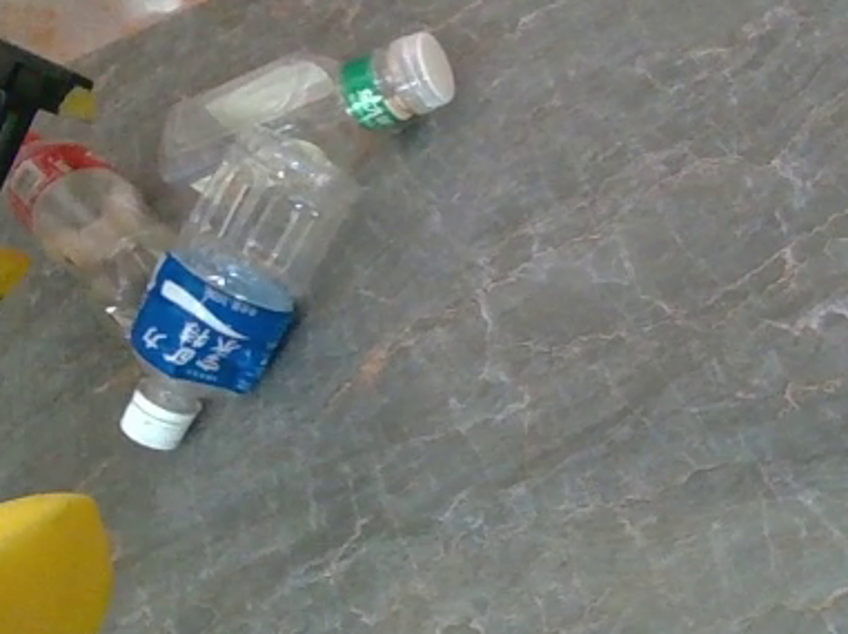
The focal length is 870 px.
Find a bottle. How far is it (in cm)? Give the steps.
Pixel: (219, 314)
Edge pixels: (127, 433), (390, 47)
Size in the image = √((390 − 127)² + (433 − 47)²) = 467 px
Real size ≈ 22.8 cm
Distance from the camera = focal length × real size ÷ size in the image = 870 × 22.8 ÷ 467 = 42.5 cm
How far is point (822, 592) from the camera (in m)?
0.283
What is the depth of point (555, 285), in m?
0.390
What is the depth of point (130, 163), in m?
0.588
